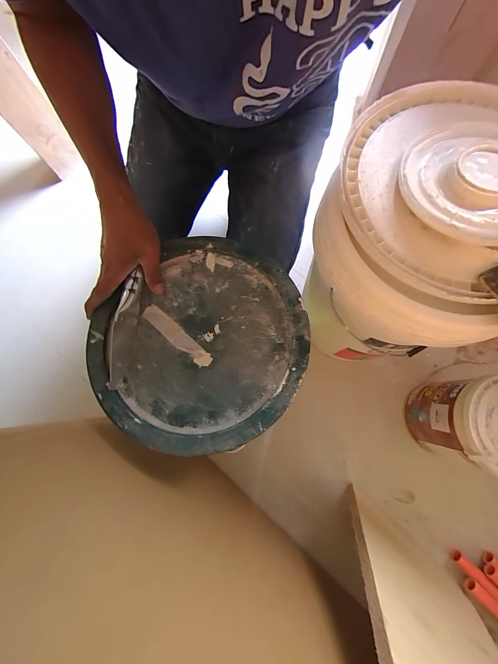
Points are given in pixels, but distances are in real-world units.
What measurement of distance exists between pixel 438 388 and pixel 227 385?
472 mm

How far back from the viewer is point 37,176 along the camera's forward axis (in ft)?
3.773

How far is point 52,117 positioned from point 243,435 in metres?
0.962

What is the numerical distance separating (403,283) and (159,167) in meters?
0.537

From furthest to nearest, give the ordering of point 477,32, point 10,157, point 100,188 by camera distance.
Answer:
point 10,157 → point 477,32 → point 100,188

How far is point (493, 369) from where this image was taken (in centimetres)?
63.1

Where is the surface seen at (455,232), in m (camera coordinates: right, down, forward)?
(0.217, -0.104, 0.265)

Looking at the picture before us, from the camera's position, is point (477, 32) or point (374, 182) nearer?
point (374, 182)

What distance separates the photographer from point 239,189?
53.7 centimetres

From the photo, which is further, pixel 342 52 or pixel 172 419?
pixel 172 419

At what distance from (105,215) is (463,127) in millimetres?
466

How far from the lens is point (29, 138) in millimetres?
708

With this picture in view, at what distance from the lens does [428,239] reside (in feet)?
0.949

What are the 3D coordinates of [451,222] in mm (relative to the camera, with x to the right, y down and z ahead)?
(217, -118, 270)

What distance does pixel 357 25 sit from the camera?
20.5 cm

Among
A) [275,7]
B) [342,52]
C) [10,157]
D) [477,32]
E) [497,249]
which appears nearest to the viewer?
[275,7]

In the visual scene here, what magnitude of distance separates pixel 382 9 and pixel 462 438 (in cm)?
55.7

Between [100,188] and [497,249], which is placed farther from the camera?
[100,188]

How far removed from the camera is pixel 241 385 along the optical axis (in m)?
0.338

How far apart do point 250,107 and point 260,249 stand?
0.851 ft

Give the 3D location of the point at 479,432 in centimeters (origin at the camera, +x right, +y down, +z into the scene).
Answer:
(37.2, 16.2, 40.7)

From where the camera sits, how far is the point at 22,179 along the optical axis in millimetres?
1083

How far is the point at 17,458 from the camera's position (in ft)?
0.900
